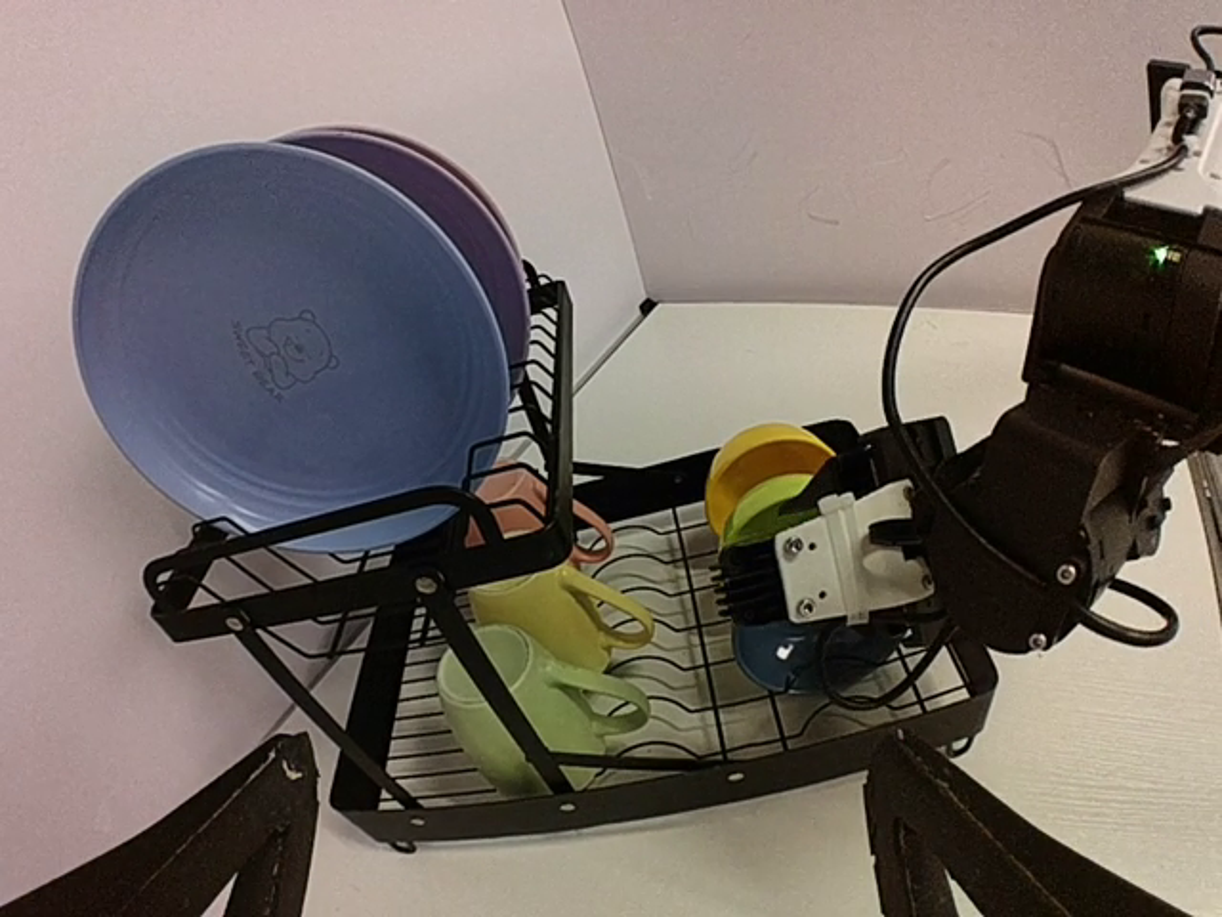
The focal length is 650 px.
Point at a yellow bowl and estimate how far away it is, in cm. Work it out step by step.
Location: (770, 449)
Edge pixels: (705, 500), (809, 432)
Span in pixels = sqrt((809 - 705)**2 + (500 - 432)**2) = 124 px
Physical span ~ 9.2 cm
Depth = focal length * physical span / span in pixels = 650 * 9.2 / 124 = 48.2 cm
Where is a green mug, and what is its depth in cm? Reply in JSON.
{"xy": [548, 688], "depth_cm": 34.6}
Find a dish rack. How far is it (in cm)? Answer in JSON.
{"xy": [722, 740], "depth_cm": 37.9}
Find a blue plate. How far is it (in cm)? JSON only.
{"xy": [291, 354], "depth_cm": 26.3}
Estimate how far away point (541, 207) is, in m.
0.78
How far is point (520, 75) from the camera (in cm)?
72.1
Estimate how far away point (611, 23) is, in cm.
77.1
